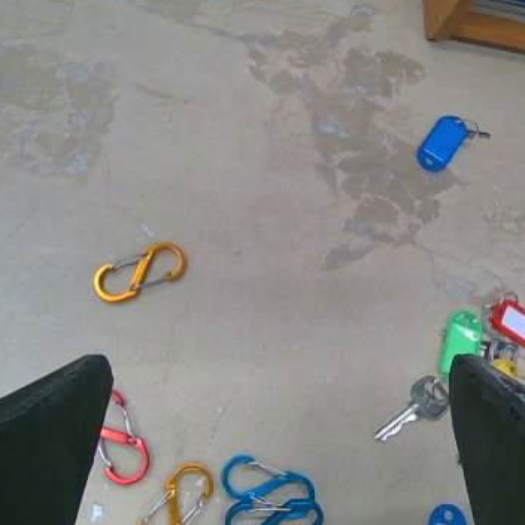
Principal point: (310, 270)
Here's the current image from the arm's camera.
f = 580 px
Locate the red tag relative to the gripper fingertips. Express the answer as x, y, z in m on the camera axes x right, y down, z forward.
Answer:
(0.139, 0.008, 0.223)
